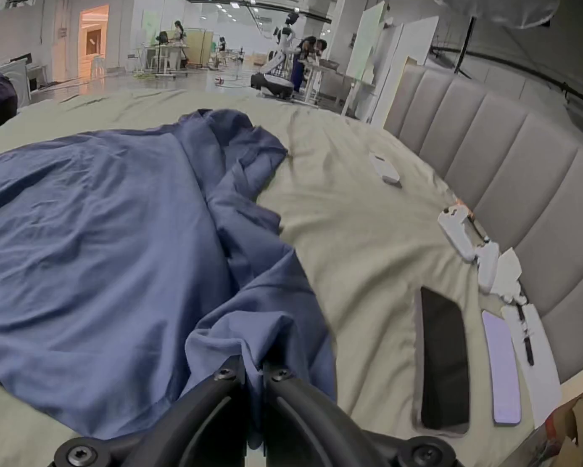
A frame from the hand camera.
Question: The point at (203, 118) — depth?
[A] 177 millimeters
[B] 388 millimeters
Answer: [B] 388 millimeters

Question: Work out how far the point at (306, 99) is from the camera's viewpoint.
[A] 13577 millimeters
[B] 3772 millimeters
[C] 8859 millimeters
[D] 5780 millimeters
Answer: [B] 3772 millimeters

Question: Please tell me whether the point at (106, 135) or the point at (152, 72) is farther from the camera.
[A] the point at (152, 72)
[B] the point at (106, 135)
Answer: [A] the point at (152, 72)

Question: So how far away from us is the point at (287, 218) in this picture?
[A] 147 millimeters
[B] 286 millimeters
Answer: [B] 286 millimeters

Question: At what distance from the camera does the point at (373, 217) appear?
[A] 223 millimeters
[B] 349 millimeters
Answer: [B] 349 millimeters

